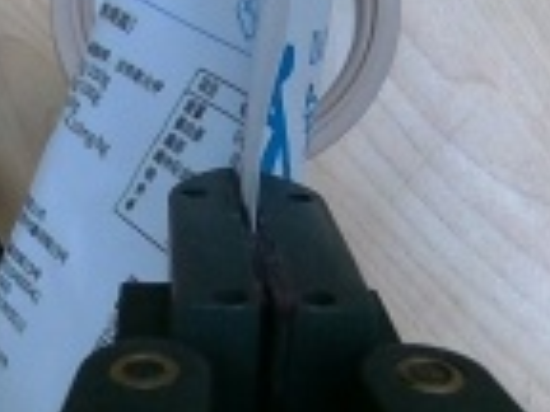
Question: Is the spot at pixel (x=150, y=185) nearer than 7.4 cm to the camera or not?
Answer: no

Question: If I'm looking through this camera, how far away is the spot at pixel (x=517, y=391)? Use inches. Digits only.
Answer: 11.6

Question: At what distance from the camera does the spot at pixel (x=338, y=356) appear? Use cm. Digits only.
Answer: 8.1

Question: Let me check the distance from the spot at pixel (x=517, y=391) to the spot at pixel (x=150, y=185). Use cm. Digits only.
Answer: 20.1

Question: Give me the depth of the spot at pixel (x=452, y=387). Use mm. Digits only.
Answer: 74

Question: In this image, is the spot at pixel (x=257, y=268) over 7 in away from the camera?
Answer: no

